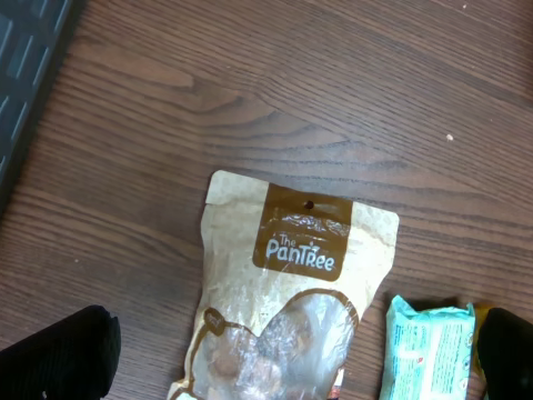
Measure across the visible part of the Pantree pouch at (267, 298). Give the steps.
Actual span ≈ 12.7 cm
Opposite edges: (204, 286), (361, 316)
Span in the image = √((361 − 204)² + (316 − 286)²) = 160 px
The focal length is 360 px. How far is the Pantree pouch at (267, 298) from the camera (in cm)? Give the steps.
Distance = focal length × actual span ÷ span in the image = 360 × 12.7 ÷ 160 = 28.6 cm
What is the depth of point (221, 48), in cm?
28.2
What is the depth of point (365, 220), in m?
0.290
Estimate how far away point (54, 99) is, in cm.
26.9
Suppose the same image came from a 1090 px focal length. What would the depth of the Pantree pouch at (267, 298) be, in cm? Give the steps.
Distance = focal length × actual span ÷ span in the image = 1090 × 12.7 ÷ 160 = 86.5 cm
